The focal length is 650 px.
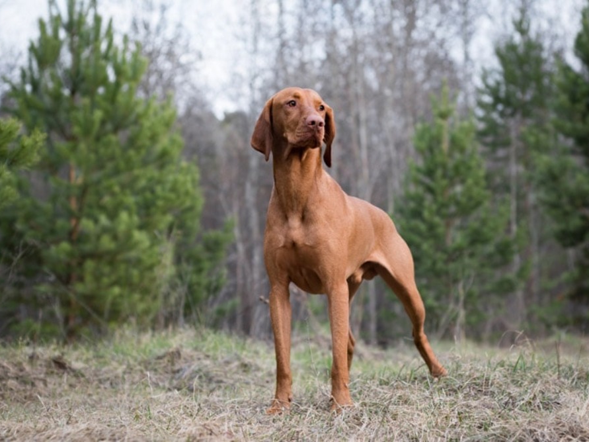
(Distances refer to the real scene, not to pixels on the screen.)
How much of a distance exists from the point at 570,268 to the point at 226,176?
41.0 ft

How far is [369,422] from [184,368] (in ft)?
9.07

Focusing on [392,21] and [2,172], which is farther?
[392,21]

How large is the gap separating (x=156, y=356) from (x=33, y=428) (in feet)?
10.2

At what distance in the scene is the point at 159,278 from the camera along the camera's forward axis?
29.8 feet

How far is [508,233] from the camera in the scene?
20.5 metres

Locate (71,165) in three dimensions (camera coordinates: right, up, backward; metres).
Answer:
(-3.94, 0.98, -11.58)

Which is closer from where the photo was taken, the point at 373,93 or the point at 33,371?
the point at 33,371

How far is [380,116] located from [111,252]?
513 inches

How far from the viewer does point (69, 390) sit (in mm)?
5213

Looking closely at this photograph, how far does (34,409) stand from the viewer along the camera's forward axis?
4.11 m

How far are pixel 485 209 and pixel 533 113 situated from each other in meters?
6.06

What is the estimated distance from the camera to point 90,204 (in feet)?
37.0

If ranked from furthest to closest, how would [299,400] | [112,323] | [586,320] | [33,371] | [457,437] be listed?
[586,320] > [112,323] > [33,371] > [299,400] > [457,437]

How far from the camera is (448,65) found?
21.8 metres

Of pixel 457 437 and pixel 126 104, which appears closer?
pixel 457 437

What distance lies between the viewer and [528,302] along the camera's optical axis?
20043 mm

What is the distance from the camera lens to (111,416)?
11.1 feet

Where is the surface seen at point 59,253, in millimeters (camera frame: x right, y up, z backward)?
(-3791, -518, -10592)

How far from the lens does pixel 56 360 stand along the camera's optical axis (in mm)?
5740

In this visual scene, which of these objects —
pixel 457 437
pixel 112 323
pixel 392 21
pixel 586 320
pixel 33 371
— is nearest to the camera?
pixel 457 437

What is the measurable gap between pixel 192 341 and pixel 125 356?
87cm

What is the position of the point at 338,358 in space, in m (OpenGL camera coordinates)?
(0.26, -0.81, -3.87)
